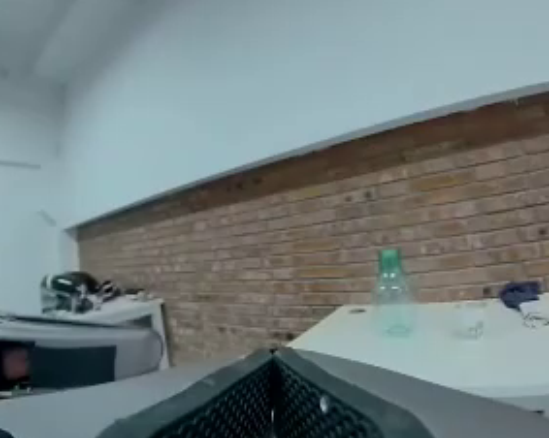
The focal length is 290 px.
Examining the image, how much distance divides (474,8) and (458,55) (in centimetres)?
19.0

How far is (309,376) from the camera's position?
0.094 m

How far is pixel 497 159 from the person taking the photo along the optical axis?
830 millimetres

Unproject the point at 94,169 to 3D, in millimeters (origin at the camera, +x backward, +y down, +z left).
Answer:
(-2205, -406, 1512)

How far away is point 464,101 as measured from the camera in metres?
0.783

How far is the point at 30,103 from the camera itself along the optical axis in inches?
100.11

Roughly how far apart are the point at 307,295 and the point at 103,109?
7.208ft

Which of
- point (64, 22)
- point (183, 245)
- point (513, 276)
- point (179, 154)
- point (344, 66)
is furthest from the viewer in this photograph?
point (64, 22)

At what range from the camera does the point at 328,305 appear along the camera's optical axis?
1181mm

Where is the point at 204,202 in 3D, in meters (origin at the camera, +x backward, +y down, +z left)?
(-1.607, -0.091, 0.390)

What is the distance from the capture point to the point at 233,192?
1.482 metres

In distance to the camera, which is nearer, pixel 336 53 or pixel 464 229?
pixel 464 229

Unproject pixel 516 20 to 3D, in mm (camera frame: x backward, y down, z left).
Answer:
(-653, -622, -771)

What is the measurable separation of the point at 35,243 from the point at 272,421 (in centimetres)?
345.9

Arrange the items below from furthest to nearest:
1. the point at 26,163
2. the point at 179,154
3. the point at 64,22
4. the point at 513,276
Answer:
the point at 26,163
the point at 64,22
the point at 179,154
the point at 513,276

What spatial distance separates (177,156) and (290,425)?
1.606 meters

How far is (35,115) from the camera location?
8.520 ft

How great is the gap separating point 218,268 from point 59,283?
114.1 cm

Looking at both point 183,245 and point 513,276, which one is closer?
point 513,276

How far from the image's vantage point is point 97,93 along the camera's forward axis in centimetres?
224.9

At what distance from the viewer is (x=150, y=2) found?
1809 millimetres

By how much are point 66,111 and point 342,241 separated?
10.838 feet

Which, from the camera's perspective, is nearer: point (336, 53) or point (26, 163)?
point (336, 53)
